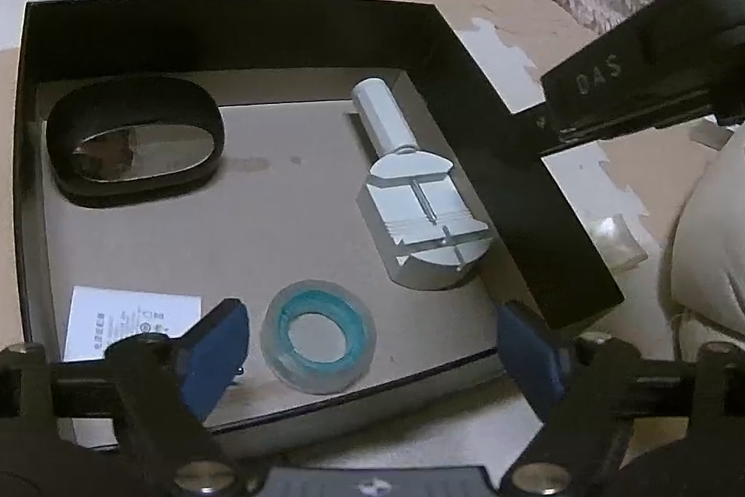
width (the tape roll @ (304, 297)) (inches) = 1.7
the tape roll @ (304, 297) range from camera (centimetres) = 21.7
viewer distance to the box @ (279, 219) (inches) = 9.9
